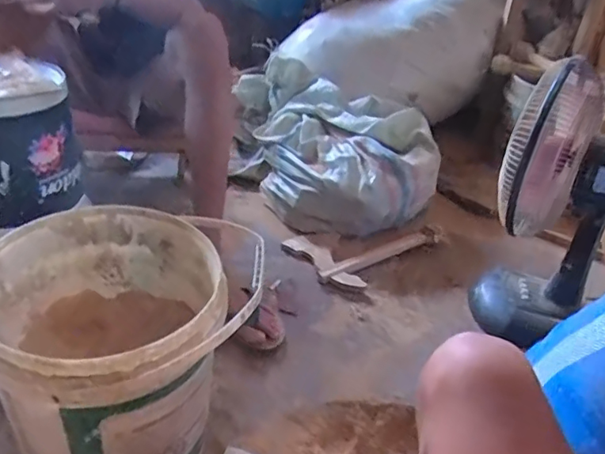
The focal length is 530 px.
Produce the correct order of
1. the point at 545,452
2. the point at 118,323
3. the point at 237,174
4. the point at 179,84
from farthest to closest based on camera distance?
the point at 237,174 > the point at 179,84 > the point at 118,323 > the point at 545,452

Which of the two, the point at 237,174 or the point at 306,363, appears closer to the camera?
the point at 306,363

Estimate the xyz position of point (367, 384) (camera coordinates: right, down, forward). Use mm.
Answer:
(123, 298, 1012)

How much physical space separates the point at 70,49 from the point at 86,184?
402 mm

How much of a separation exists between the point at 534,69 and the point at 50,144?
126.6cm

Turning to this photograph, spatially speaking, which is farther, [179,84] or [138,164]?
[138,164]

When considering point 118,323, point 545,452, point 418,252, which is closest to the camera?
point 545,452

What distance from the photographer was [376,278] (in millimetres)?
1232

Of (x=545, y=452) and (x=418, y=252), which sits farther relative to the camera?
(x=418, y=252)

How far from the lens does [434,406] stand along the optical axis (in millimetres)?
474

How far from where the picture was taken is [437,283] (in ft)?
4.129

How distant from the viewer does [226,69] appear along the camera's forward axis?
1.035m

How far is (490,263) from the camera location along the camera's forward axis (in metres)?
1.368

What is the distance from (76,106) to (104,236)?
2.575ft

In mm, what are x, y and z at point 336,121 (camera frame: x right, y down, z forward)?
(92, -289, 1453)

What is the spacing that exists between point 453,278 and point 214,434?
0.676m

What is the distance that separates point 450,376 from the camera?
0.464 meters

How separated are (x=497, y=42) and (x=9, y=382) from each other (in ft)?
4.851

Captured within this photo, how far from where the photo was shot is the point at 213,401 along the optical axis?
917 mm

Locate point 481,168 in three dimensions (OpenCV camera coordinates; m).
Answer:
(0.551, -0.181, 1.630)

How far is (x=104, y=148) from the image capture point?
4.908 feet

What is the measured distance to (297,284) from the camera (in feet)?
3.888

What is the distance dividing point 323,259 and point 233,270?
0.223 metres
